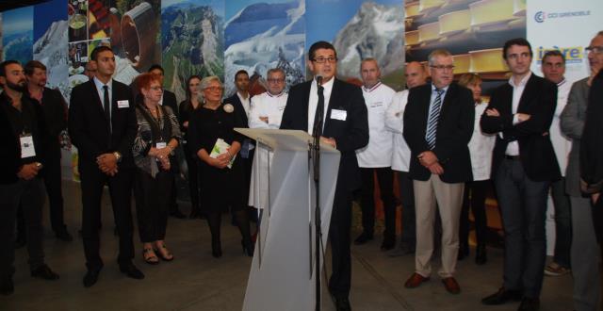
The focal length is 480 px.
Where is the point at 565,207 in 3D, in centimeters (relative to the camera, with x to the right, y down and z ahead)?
(215, 43, 392)

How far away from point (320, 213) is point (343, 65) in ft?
12.0

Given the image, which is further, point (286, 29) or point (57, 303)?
point (286, 29)

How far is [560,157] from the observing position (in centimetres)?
409

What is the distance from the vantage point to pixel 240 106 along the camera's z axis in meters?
5.16

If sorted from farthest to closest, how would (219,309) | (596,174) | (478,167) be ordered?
(478,167) → (219,309) → (596,174)

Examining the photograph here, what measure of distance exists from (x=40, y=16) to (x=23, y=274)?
7.37 meters

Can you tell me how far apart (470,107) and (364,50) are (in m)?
2.54

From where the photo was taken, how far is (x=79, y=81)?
9070 millimetres

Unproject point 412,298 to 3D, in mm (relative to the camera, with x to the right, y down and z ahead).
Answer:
(785, 1012, 3416)

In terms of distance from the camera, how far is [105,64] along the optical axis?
12.1ft

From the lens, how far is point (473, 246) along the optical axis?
487 centimetres

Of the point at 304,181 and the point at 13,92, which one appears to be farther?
the point at 13,92

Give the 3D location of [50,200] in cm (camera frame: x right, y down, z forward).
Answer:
(-274, 49, 526)

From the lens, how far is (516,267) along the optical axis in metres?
3.18

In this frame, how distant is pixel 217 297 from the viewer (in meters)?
3.50

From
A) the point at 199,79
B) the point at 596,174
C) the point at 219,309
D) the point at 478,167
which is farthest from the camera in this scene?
the point at 199,79

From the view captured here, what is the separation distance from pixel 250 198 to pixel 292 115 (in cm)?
204

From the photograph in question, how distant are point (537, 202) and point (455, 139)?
2.19 ft

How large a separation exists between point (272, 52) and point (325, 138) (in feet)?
13.4

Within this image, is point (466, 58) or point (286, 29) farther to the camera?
point (286, 29)

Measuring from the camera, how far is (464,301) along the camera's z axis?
3.37m

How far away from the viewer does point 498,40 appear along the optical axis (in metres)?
4.62
